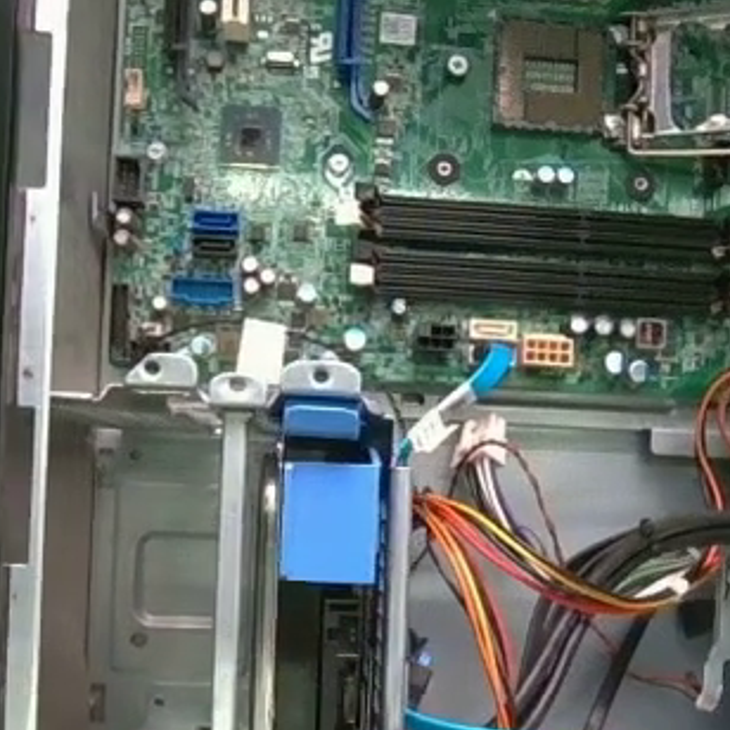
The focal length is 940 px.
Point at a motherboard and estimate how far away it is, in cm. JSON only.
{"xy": [375, 93], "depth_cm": 33.7}
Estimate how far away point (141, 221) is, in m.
0.339
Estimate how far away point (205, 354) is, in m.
0.339
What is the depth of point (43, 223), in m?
0.190
